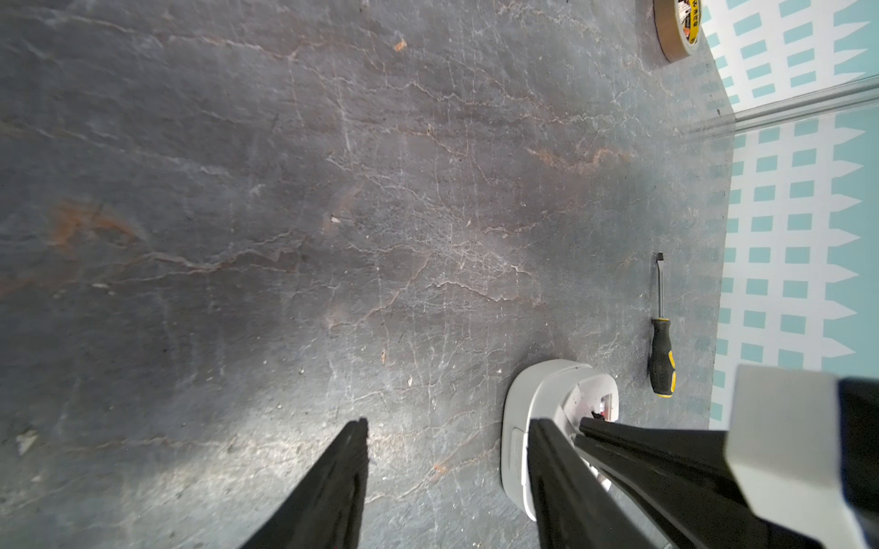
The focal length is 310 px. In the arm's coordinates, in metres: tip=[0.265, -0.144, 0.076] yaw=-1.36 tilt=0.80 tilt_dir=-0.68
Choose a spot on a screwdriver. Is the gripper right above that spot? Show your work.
Screwdriver: pixel (664, 376)
Spot straight below the gripper: (359, 381)
Offset right in the picture ≈ 0.356 m
Offset up in the picture ≈ -0.068 m
Picture right, in the arm's axes = (cos(yaw), sin(yaw)) = (cos(-1.36), sin(-1.36)) = (0.209, -0.978)
Picture up, in the arm's axes = (-sin(yaw), cos(yaw)) = (0.978, 0.209)
Move = offset right × picture right + offset up × picture up = 0.356 × (0.209, -0.978) + (-0.068) × (0.978, 0.209) = (0.008, -0.362) m
Goal = tip + move = (0.265, -0.144) + (0.008, -0.362) = (0.273, -0.506) m
Length of the move = √(0.008² + (-0.362)²) = 0.362 m
Lined up (within 0.02 m)? 0.362 ≥ 0.02, so no
